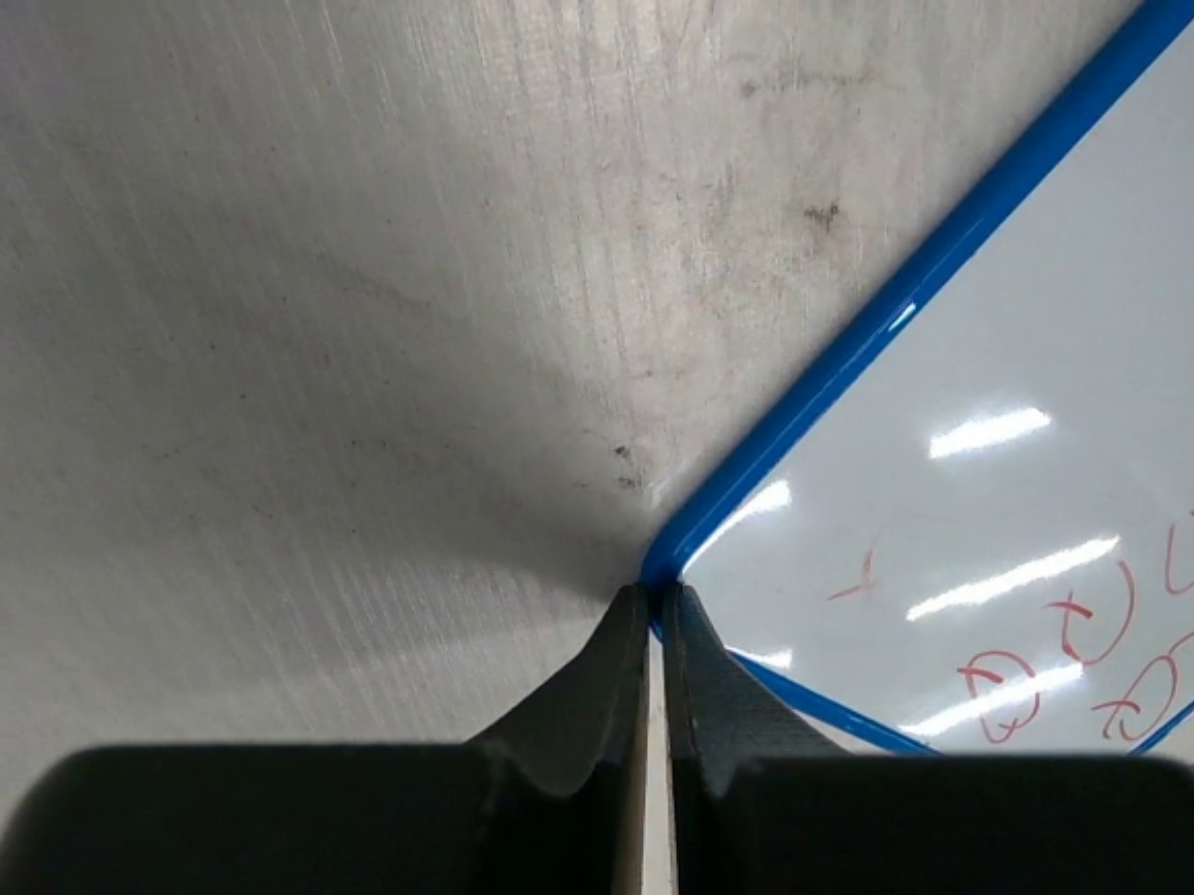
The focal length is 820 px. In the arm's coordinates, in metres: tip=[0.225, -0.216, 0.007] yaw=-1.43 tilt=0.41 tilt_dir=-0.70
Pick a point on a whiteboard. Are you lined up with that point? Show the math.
Whiteboard: pixel (1019, 531)
Where the gripper would land: (630, 596)
Offset right in the picture ≈ 0.086 m
Offset up in the picture ≈ -0.003 m
Picture right, in the arm's axes = (cos(yaw), sin(yaw)) = (cos(-1.43), sin(-1.43)) = (0.140, -0.990)
Picture up, in the arm's axes = (-sin(yaw), cos(yaw)) = (0.990, 0.140)
Move = offset right × picture right + offset up × picture up = 0.086 × (0.140, -0.990) + (-0.003) × (0.990, 0.140) = (0.009, -0.086) m
Target = tip + move = (0.225, -0.216) + (0.009, -0.086) = (0.234, -0.302) m
Length of the move = √(0.009² + (-0.086)²) = 0.086 m
Lined up (within 0.02 m)? 0.086 ≥ 0.02, so no
